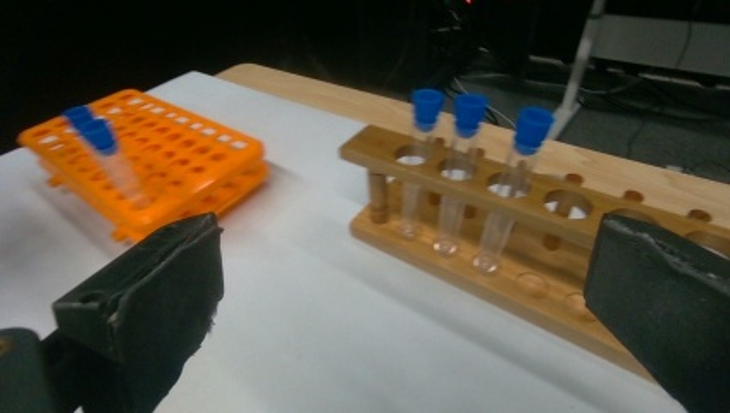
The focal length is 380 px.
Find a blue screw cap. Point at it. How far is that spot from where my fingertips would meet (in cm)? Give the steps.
Where the fingertips would meet: at (393, 227), depth ≈ 11.2 cm
Blue screw cap: at (427, 98), depth ≈ 20.0 cm
Ahead = object depth - fingertip depth = 20.0 - 11.2 = 8.8 cm
Right of the fingertips ≈ 2.5 cm
Down from the fingertips ≈ -6.4 cm
Straight-line distance = √(ahead² + right² + down²) = √(8.8² + 2.5² + (-6.4)²) = 11.2 cm
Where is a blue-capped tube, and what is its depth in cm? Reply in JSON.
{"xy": [536, 117], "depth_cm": 17.8}
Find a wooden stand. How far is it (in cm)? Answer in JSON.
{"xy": [536, 286], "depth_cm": 23.5}
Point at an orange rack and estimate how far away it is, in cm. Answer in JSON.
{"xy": [197, 160], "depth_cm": 31.4}
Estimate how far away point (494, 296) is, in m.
0.238
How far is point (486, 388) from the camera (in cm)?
20.6
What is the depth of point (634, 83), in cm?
167.4
